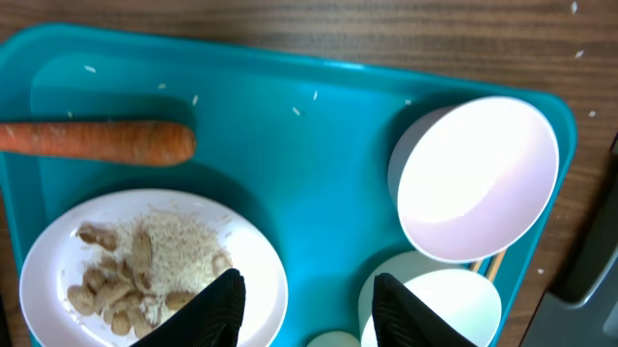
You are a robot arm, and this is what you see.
From the hand camera, give the orange carrot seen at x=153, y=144's vertical offset from the gripper centerline. I need it in centimeters. Answer in a sentence.
=> In the eye-in-hand camera, the up/down gap between the gripper's aim and the orange carrot is 0.6 centimeters up.
The white bowl seen at x=473, y=165: how far in front of the fingers, along the direction the hand points (centimeters)? Answer in a sentence.
=> The forward offset of the white bowl seen at x=473, y=165 from the gripper's fingertips along the approach axis is 16.1 centimeters.
How far is the orange carrot in front of your fingers, counting only the gripper's forward direction (centimeters)? Answer in a sentence.
=> The orange carrot lies ahead of the gripper tips, along the gripper axis, by 10.6 centimeters.
Is the orange carrot on the gripper's right or left side? Answer in a sentence.
=> The lateral correction needed for the orange carrot is to the left.
